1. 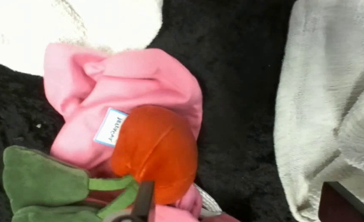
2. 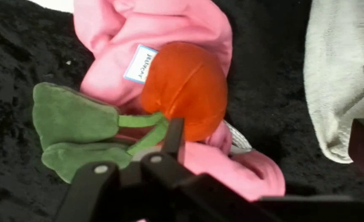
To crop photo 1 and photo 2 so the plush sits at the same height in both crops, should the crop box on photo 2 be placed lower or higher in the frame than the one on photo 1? Higher.
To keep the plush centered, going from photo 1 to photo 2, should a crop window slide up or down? Up.
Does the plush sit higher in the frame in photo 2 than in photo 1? Yes.
